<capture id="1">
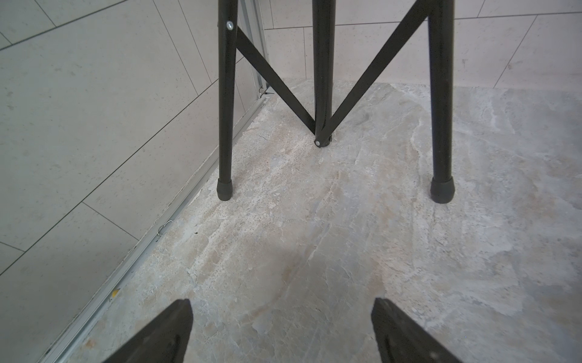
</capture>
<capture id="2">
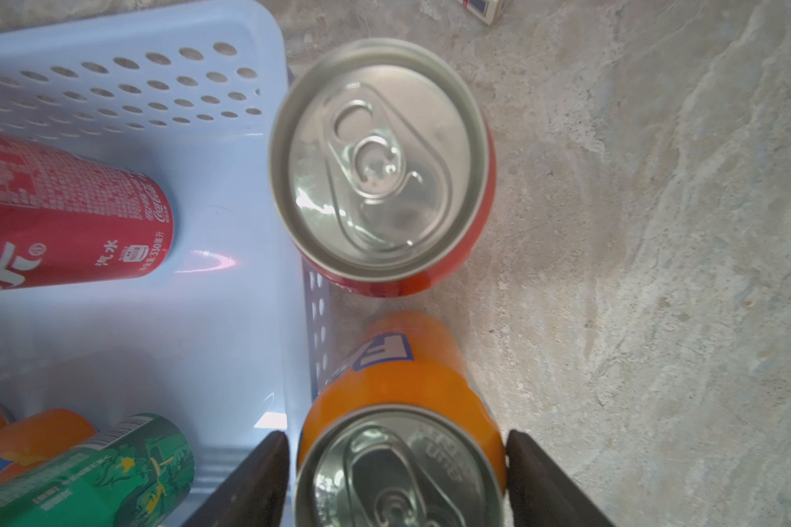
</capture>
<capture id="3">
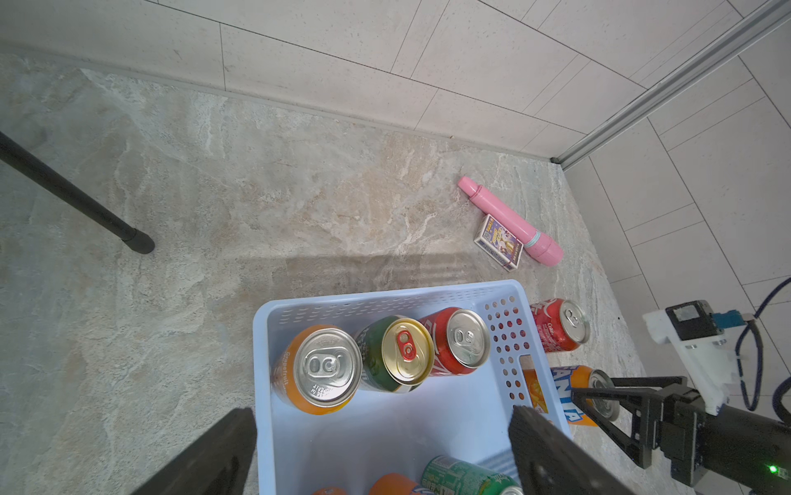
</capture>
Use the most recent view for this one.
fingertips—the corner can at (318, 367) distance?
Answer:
Something like 12 centimeters.
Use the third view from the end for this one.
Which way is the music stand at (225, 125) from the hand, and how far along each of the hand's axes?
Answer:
5 centimeters left, 5 centimeters up and 13 centimeters forward to get there.
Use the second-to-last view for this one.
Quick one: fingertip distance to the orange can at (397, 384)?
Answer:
About 3 centimeters straight-line.
